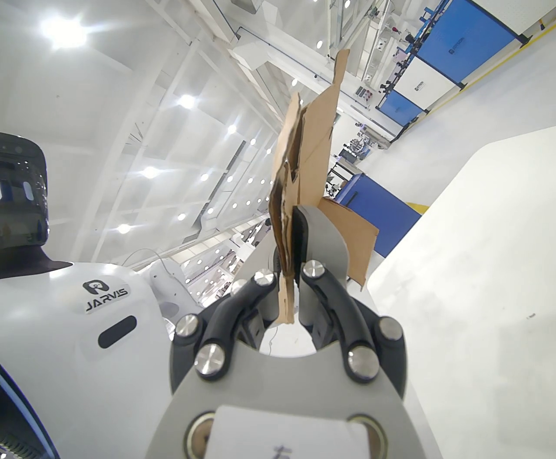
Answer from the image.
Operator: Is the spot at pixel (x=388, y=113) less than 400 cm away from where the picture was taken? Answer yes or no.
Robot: No.
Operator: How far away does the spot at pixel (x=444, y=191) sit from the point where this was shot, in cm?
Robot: 68.4 cm.
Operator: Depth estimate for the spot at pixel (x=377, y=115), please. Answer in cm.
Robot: 497.1 cm.
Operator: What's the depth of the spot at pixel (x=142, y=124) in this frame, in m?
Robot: 3.269 m.
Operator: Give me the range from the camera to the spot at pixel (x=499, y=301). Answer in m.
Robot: 0.309 m.
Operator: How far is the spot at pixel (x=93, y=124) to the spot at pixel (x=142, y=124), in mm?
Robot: 726 mm.
